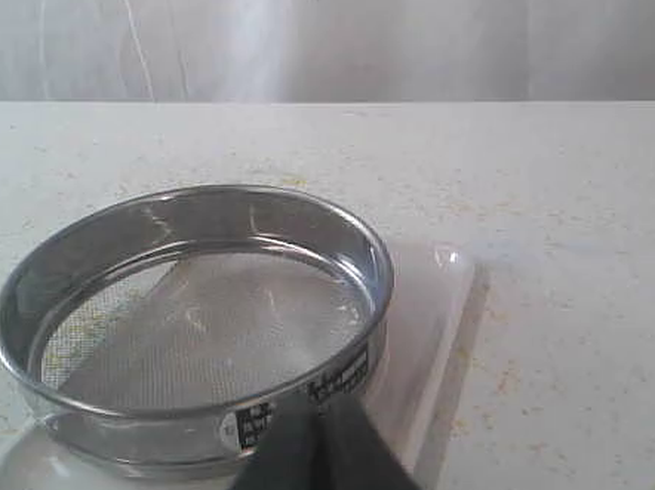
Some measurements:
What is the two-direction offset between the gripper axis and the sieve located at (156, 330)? left: 8.8 centimetres / down: 12.2 centimetres
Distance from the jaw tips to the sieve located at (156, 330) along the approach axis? 29.7 centimetres
